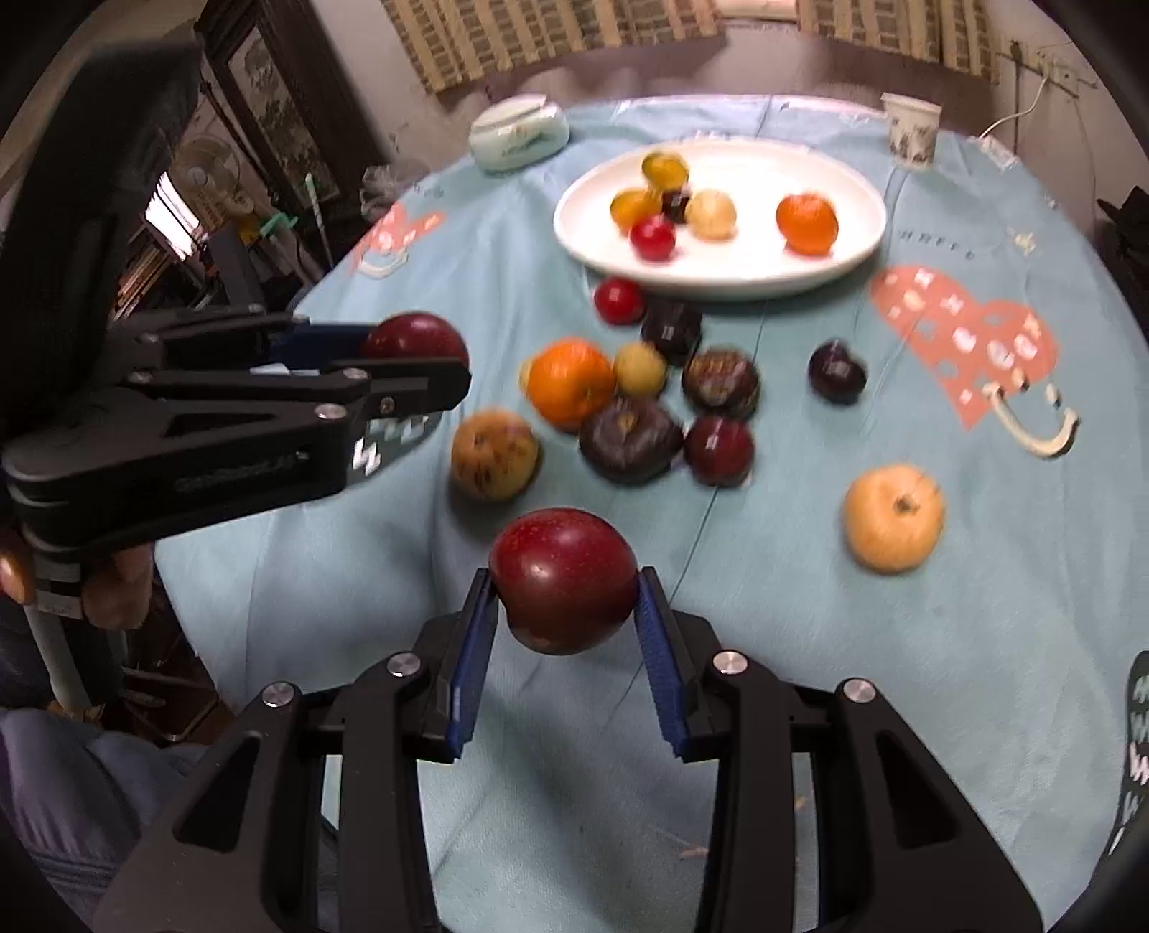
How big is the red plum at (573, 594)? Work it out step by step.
Actual size ≈ 3.8 cm
Edges: (544, 508), (591, 647)
Size in pixels = √((591 − 544)² + (647 − 508)²) = 147 px
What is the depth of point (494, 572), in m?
0.112
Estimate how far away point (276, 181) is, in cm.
127.6
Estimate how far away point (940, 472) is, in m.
0.156
